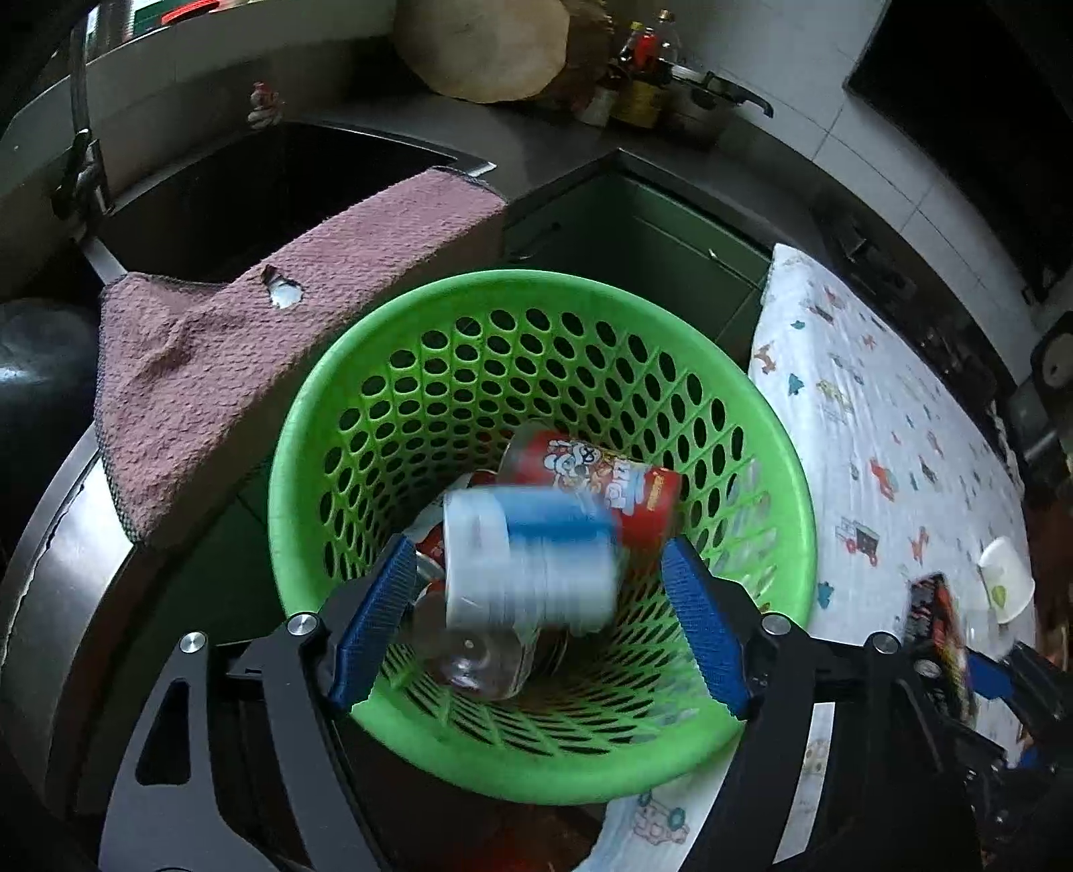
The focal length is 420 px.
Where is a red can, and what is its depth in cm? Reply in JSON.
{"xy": [638, 492], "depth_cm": 25.6}
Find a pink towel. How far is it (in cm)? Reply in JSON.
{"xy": [202, 367], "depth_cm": 17.4}
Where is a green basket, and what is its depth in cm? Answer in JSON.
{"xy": [422, 392], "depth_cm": 24.8}
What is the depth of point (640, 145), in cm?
59.6
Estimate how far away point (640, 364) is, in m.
0.272
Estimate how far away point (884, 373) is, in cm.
36.6
